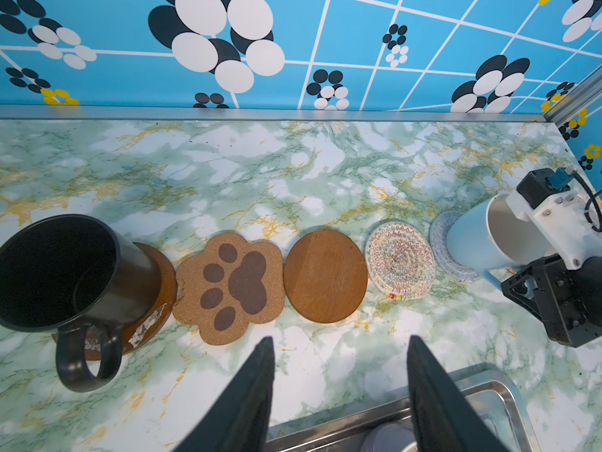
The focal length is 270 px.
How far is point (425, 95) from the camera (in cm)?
52.7
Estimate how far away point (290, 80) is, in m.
0.43
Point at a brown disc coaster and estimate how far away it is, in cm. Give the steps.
Location: (325, 275)
Edge pixels: (286, 293), (365, 260)
Apparent size = √((365 - 286)² + (293 - 260)²) = 86 px
Real size ≈ 11.0 cm
Depth = focal length · real size / apparent size = 270 · 11.0 / 86 = 34.5 cm
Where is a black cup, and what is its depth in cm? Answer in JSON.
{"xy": [66, 273], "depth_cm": 25.2}
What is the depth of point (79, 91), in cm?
37.6
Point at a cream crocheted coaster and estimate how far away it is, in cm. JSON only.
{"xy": [400, 260], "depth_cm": 37.8}
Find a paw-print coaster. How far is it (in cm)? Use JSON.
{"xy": [231, 287], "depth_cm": 31.6}
